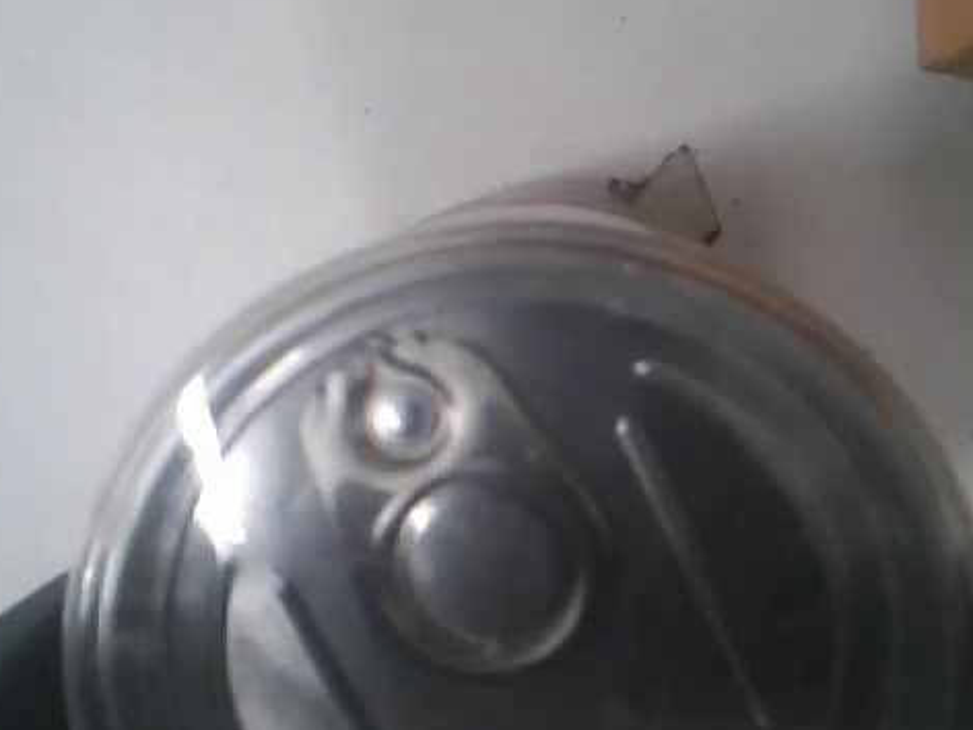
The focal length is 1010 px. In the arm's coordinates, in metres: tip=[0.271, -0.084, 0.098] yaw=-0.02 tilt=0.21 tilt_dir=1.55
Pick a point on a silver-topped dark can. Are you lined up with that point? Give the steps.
Silver-topped dark can: at (532, 584)
Where the gripper would land: (540, 620)
Error right in the picture ≈ -0.001 m
Error up in the picture ≈ 0.018 m
Picture right, in the arm's axes = (cos(yaw), sin(yaw)) = (cos(-0.02), sin(-0.02)) = (1.000, -0.020)
Picture up, in the arm's axes = (-sin(yaw), cos(yaw)) = (0.020, 1.000)
Move = error right × picture right + error up × picture up = -0.001 × (1.000, -0.020) + 0.018 × (0.020, 1.000) = (-0.001, 0.018) m
Goal = tip + move = (0.271, -0.084) + (-0.001, 0.018) = (0.270, -0.066) m
Length of the move = √((-0.001)² + 0.018²) = 0.018 m
Lined up (within 0.02 m)? 0.018 < 0.02, so yes
